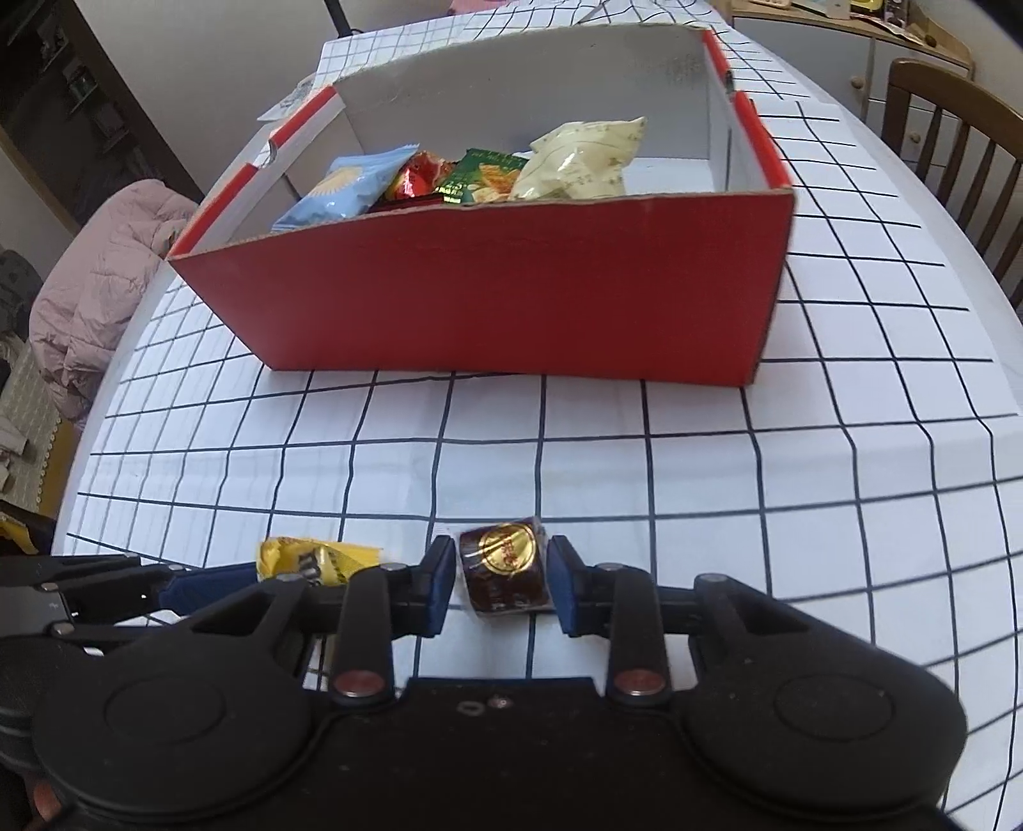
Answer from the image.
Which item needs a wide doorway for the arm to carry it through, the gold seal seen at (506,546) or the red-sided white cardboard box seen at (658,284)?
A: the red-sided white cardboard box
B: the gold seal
A

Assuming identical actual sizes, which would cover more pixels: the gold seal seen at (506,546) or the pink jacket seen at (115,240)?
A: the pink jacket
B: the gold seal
B

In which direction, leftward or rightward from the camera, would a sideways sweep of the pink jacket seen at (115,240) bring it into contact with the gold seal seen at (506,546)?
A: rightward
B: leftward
A

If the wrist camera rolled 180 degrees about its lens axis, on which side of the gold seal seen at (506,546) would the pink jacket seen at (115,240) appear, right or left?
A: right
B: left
A

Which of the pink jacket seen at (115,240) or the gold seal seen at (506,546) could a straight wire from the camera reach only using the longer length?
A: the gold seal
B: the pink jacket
B

